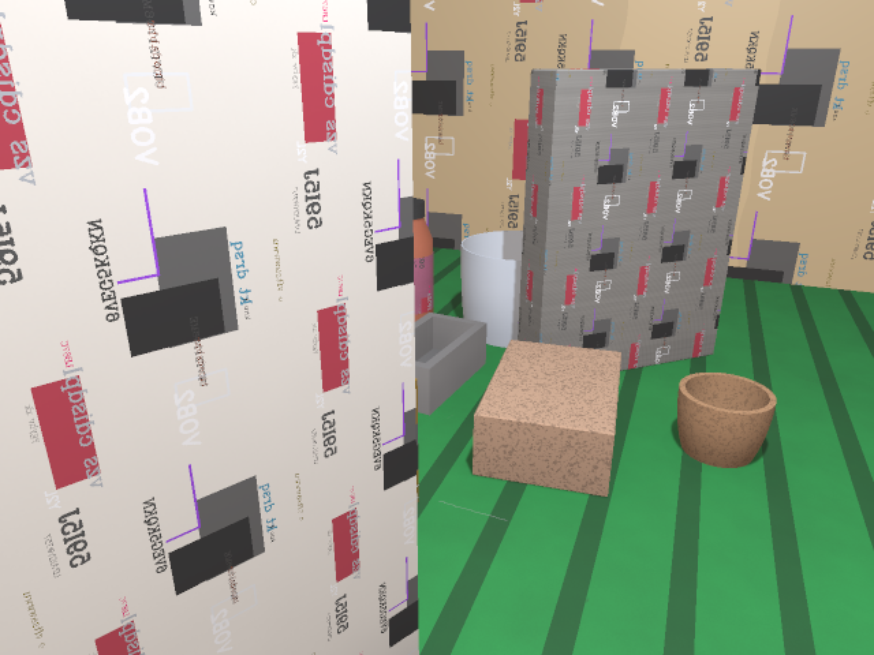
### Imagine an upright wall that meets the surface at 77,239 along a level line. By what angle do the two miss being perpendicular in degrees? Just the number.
90

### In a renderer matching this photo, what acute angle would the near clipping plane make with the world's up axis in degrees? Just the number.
22

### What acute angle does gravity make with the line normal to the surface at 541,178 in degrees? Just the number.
90

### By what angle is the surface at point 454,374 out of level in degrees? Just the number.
90

